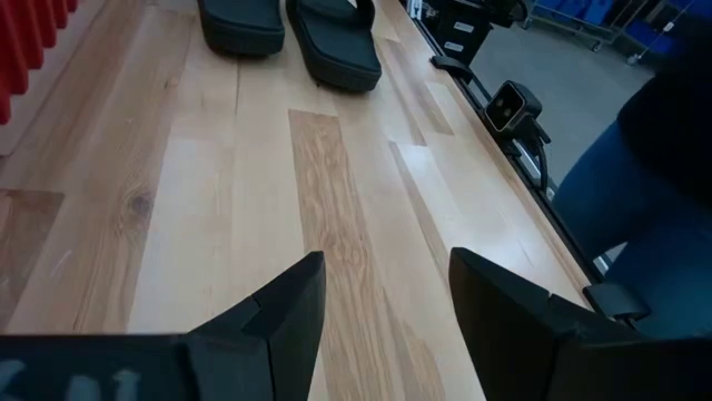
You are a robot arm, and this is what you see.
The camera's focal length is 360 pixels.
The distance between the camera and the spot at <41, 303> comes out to 0.160 meters.
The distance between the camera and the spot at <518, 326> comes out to 0.070 meters.
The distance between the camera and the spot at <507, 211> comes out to 0.325 meters.
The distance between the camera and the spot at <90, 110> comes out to 0.245 meters.
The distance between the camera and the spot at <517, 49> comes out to 3.434 meters.
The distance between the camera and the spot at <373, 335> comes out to 0.202 meters.
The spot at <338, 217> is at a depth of 0.253 meters.
